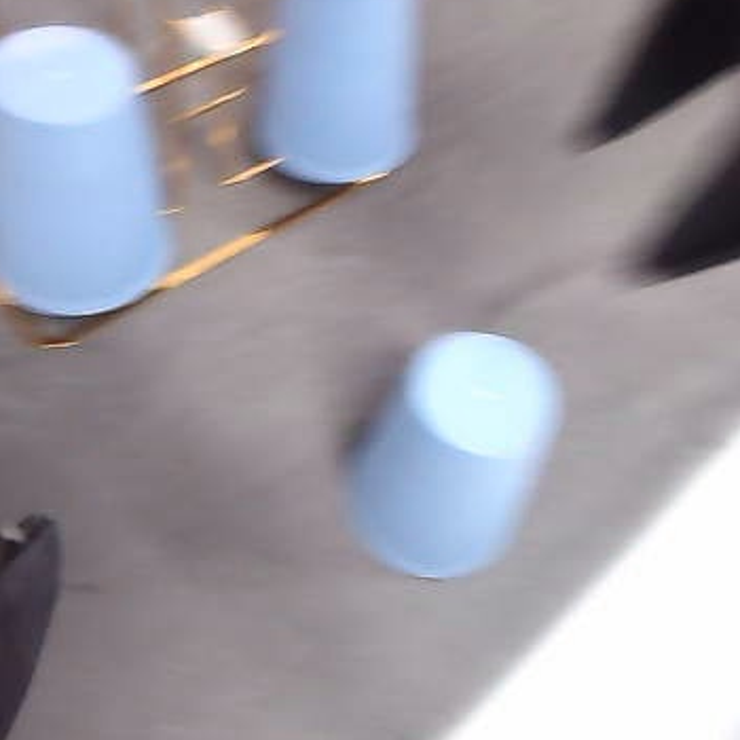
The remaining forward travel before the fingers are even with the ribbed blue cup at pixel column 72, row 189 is 0.274 m.
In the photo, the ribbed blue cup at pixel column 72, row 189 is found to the left of the gripper.
